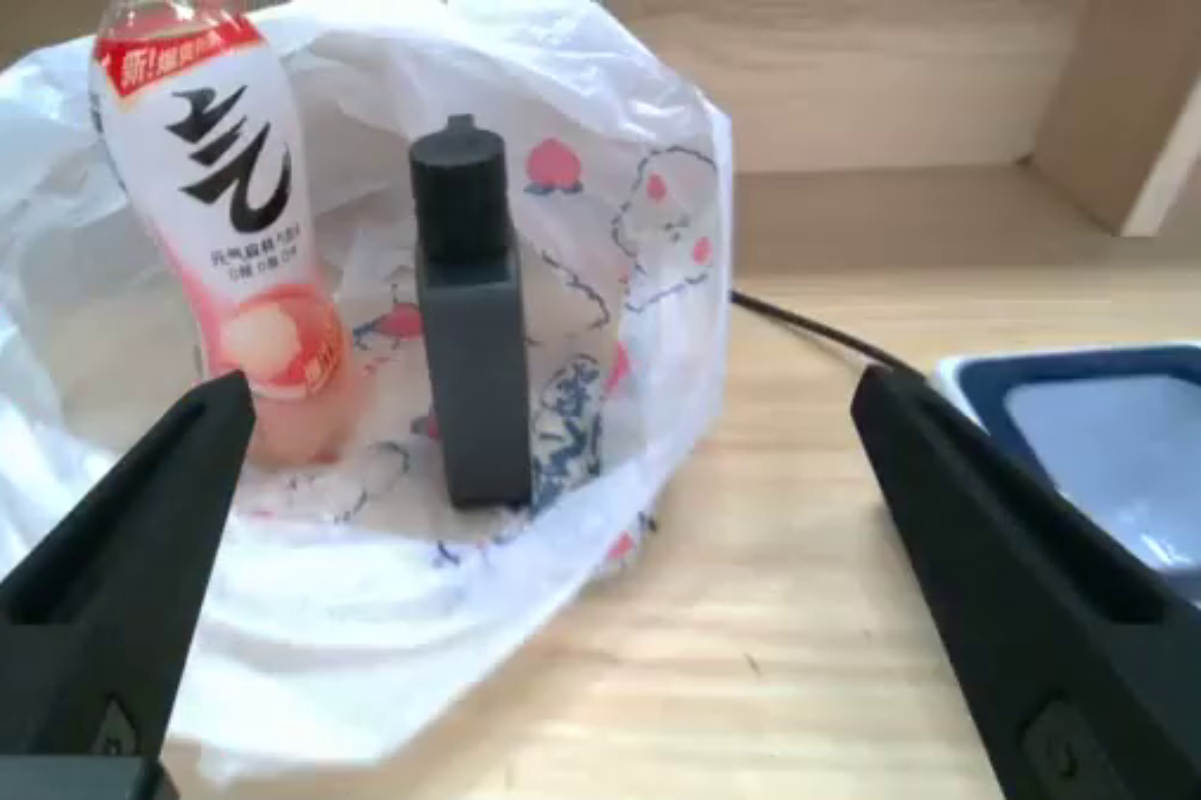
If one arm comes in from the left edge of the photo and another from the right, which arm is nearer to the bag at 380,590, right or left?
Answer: left
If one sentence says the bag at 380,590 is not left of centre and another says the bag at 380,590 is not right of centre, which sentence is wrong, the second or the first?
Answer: the first
